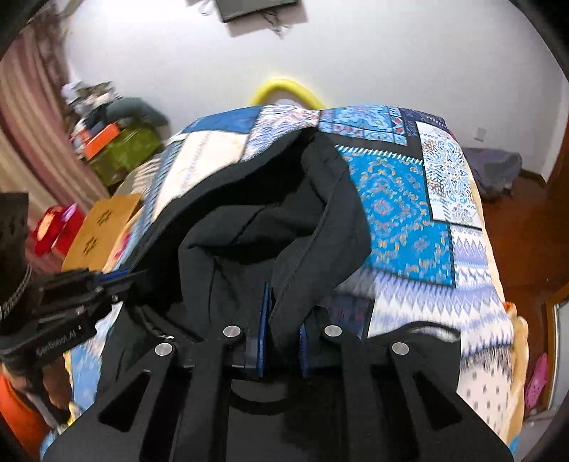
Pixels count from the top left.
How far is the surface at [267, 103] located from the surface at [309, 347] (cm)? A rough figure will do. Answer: 130 cm
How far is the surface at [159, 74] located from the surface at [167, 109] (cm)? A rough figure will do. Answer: 28 cm
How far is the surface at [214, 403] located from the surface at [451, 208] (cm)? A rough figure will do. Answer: 44 cm
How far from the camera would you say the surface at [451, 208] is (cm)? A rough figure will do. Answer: 31 cm
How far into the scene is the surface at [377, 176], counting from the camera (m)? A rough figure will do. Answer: 0.37 m
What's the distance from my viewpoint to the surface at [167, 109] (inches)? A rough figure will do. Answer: 48 in
